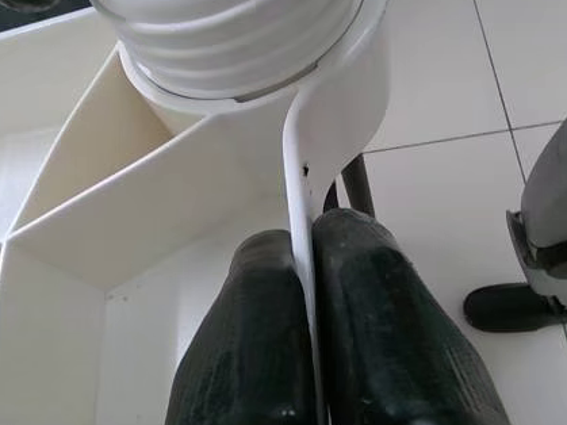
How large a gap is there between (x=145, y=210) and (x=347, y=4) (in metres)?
0.071

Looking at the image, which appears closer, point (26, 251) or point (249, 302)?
point (249, 302)

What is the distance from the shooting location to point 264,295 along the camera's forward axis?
0.223 feet

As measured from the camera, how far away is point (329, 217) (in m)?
0.083

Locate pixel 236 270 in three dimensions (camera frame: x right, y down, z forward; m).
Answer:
(-0.006, 0.008, 0.076)

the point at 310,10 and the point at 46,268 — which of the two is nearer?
the point at 310,10

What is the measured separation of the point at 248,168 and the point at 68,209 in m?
0.045

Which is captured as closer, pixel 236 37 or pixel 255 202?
pixel 236 37

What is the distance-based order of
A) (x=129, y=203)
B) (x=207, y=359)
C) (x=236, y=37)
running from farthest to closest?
1. (x=129, y=203)
2. (x=236, y=37)
3. (x=207, y=359)

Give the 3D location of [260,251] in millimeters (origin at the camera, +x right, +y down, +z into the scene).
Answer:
(-3, 5, 78)

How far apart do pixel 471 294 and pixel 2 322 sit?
0.705 meters

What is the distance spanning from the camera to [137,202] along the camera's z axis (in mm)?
135

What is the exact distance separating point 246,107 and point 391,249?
52 mm

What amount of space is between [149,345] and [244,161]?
0.062 meters

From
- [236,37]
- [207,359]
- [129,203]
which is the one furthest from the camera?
[129,203]

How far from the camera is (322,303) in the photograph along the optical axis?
2.85 inches

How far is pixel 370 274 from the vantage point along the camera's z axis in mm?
68

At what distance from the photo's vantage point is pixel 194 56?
100mm

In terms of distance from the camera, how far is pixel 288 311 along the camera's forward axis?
0.066 metres

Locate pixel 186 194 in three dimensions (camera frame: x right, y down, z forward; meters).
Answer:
(-0.024, -0.005, 0.136)

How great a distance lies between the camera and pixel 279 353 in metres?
0.061

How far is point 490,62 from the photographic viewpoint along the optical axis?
2.919ft
